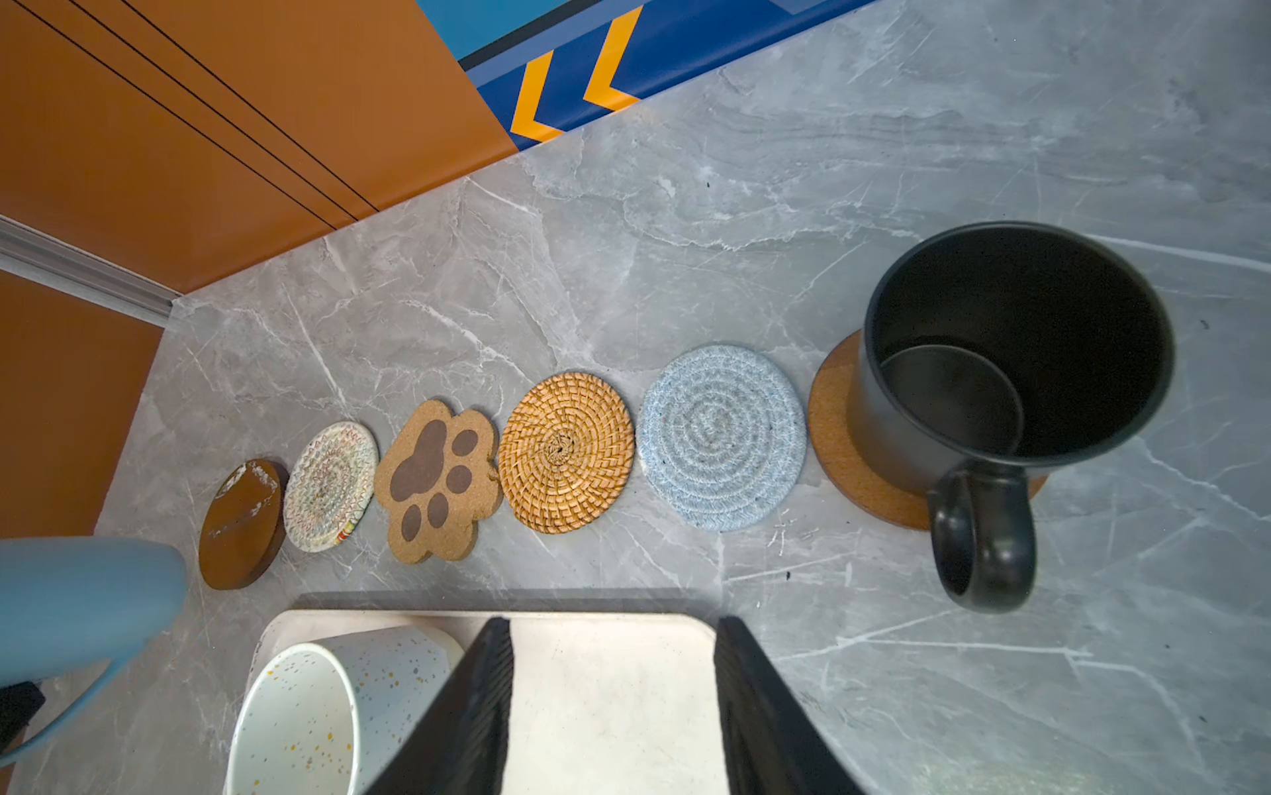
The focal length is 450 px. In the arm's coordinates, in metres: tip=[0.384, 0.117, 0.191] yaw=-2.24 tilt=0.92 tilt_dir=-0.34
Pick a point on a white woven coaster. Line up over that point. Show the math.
White woven coaster: pixel (331, 487)
Spot straight below the gripper: (741, 598)
Error right in the picture ≈ -0.338 m
Error up in the picture ≈ 0.079 m
Picture right, in the arm's axes = (cos(yaw), sin(yaw)) = (cos(-2.24), sin(-2.24)) = (-0.620, -0.784)
Picture up, in the arm's axes = (-sin(yaw), cos(yaw)) = (0.784, -0.620)
Move = error right × picture right + error up × picture up = -0.338 × (-0.620, -0.784) + 0.079 × (0.784, -0.620) = (0.271, 0.216) m
Target = tip + move = (0.384, 0.117) + (0.271, 0.216) = (0.655, 0.333) m
Distance to move = √(0.271² + 0.216²) = 0.347 m
Lined up before the move (within 0.02 m)? 0.347 ≥ 0.02, so no
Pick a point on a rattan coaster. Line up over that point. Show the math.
Rattan coaster: pixel (564, 452)
Spot straight below the gripper: (741, 598)
Error right in the picture ≈ -0.111 m
Error up in the picture ≈ 0.087 m
Picture right, in the arm's axes = (cos(yaw), sin(yaw)) = (cos(-2.24), sin(-2.24)) = (-0.620, -0.784)
Picture up, in the arm's axes = (-sin(yaw), cos(yaw)) = (0.784, -0.620)
Move = error right × picture right + error up × picture up = -0.111 × (-0.620, -0.784) + 0.087 × (0.784, -0.620) = (0.137, 0.033) m
Target = tip + move = (0.384, 0.117) + (0.137, 0.033) = (0.521, 0.150) m
Distance to move = √(0.137² + 0.033²) = 0.141 m
Lined up before the move (within 0.02 m)? 0.141 ≥ 0.02, so no
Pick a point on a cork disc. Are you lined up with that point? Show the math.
Cork disc: pixel (852, 474)
Spot straight below the gripper: (741, 598)
Error right in the picture ≈ 0.066 m
Error up in the picture ≈ 0.057 m
Picture right, in the arm's axes = (cos(yaw), sin(yaw)) = (cos(-2.24), sin(-2.24)) = (-0.620, -0.784)
Picture up, in the arm's axes = (-sin(yaw), cos(yaw)) = (0.784, -0.620)
Move = error right × picture right + error up × picture up = 0.066 × (-0.620, -0.784) + 0.057 × (0.784, -0.620) = (0.004, -0.087) m
Target = tip + move = (0.384, 0.117) + (0.004, -0.087) = (0.388, 0.030) m
Distance to move = √(0.004² + (-0.087)²) = 0.087 m
Lined up (within 0.02 m)? 0.087 ≥ 0.02, so no
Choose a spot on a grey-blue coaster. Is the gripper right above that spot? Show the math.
Grey-blue coaster: pixel (722, 438)
Spot straight below the gripper: (741, 598)
Error right in the picture ≈ -0.002 m
Error up in the picture ≈ 0.084 m
Picture right, in the arm's axes = (cos(yaw), sin(yaw)) = (cos(-2.24), sin(-2.24)) = (-0.620, -0.784)
Picture up, in the arm's axes = (-sin(yaw), cos(yaw)) = (0.784, -0.620)
Move = error right × picture right + error up × picture up = -0.002 × (-0.620, -0.784) + 0.084 × (0.784, -0.620) = (0.067, -0.051) m
Target = tip + move = (0.384, 0.117) + (0.067, -0.051) = (0.451, 0.066) m
Distance to move = √(0.067² + (-0.051)²) = 0.084 m
Lined up (within 0.02 m)? 0.084 ≥ 0.02, so no
